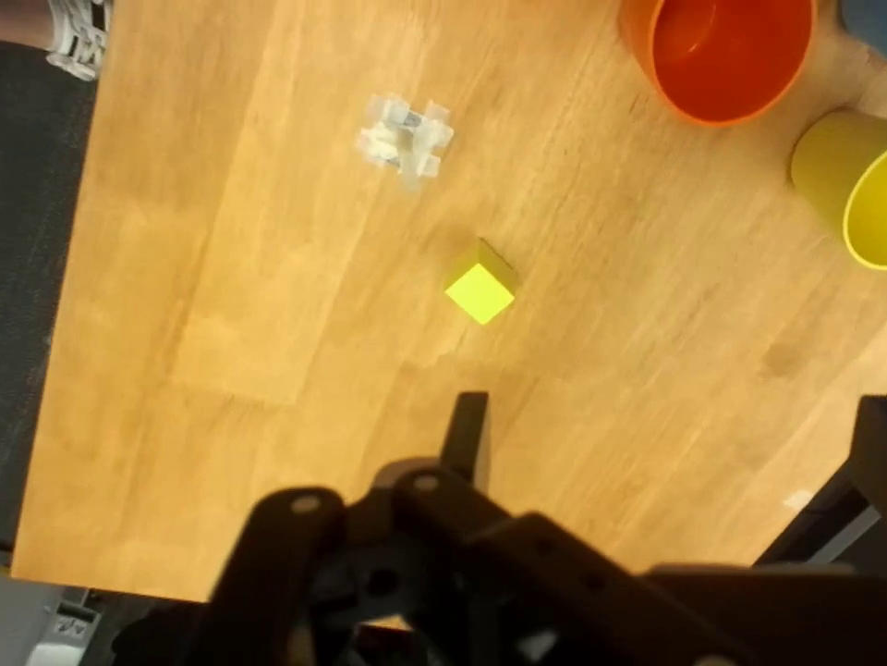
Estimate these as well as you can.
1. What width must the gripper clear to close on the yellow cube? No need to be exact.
Best guess: 4 cm.
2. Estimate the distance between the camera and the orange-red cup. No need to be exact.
Maybe 35 cm.
